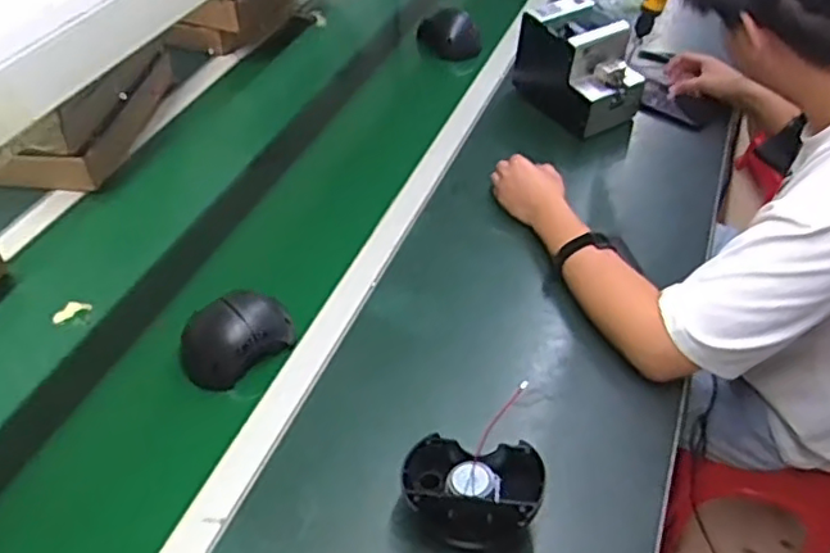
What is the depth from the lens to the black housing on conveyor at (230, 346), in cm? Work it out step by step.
Opposite edges: (183, 373), (283, 306)
Actual size parallel to the image plane ~ 13.6 cm
Apparent size = sqrt((283 - 183)**2 + (373 - 306)**2) = 120 px
Focal length ~ 750 px
Distance from the camera = focal length * actual size / apparent size = 750 * 13.6 / 120 = 85.0 cm
